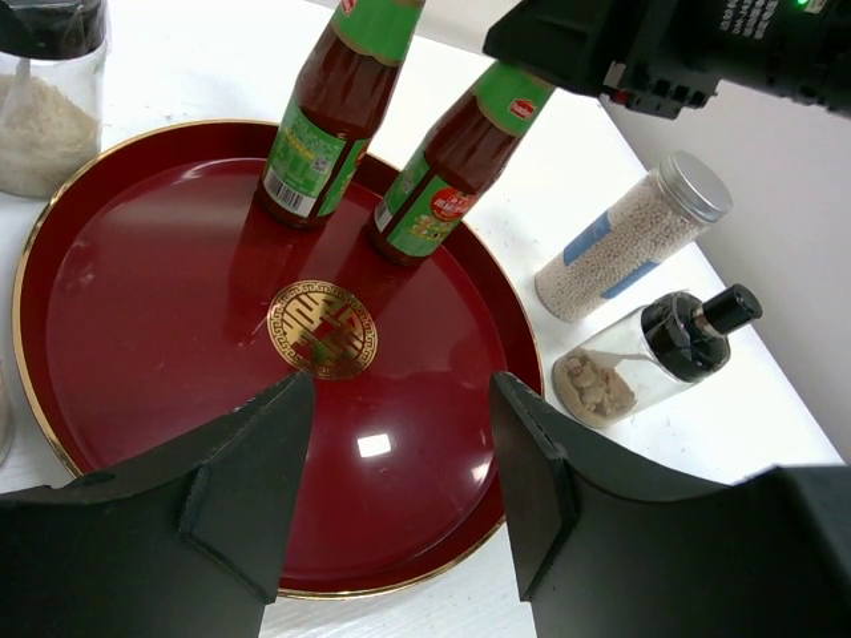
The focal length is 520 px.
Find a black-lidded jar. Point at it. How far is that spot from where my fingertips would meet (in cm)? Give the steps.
Where the fingertips would meet: at (399, 384), depth ≈ 14.9 cm
Black-lidded jar: at (669, 344), depth ≈ 32.5 cm
Ahead = object depth - fingertip depth = 32.5 - 14.9 = 17.6 cm
Right of the fingertips ≈ 16.4 cm
Down from the fingertips ≈ -0.5 cm
Straight-line distance = √(ahead² + right² + down²) = √(17.6² + 16.4² + (-0.5)²) = 24.1 cm
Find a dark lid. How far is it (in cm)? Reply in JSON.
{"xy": [40, 29], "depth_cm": 20.7}
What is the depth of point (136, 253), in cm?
28.1
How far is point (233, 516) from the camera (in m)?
0.088
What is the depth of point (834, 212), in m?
0.607
